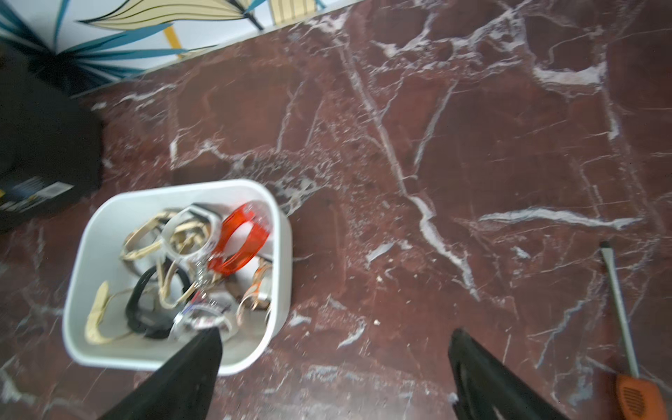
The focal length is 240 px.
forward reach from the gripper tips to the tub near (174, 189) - 17.6cm
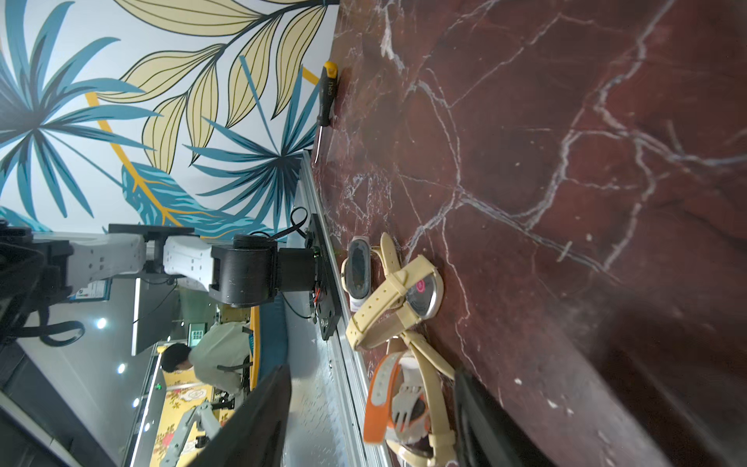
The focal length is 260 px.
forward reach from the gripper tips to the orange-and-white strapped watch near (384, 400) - 2.3cm
